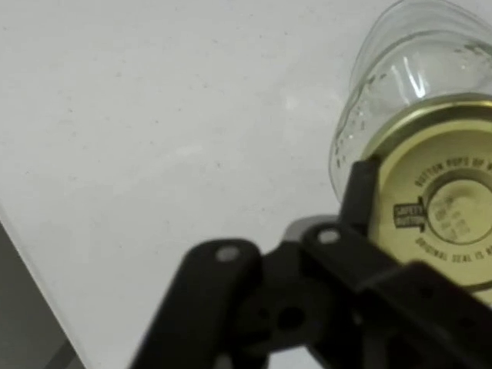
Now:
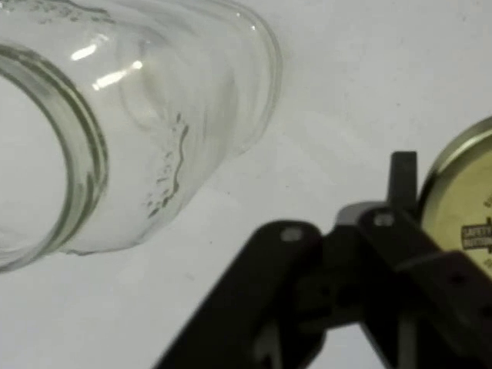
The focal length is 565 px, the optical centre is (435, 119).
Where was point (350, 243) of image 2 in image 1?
on the gripper
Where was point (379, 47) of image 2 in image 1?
out of view
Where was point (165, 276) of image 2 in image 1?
hidden
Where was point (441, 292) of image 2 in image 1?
on the gripper
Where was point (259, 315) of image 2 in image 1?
on the gripper
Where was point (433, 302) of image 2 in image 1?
on the gripper
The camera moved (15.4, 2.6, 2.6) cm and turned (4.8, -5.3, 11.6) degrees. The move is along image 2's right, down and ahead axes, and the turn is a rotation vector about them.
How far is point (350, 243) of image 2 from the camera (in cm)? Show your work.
Match in image 1: it moves with the camera, so can't triangulate
Depth by eye ≈ 11.8 cm
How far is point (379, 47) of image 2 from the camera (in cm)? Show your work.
Match in image 1: out of view, so can't triangulate
Depth by eye ≈ 30.7 cm
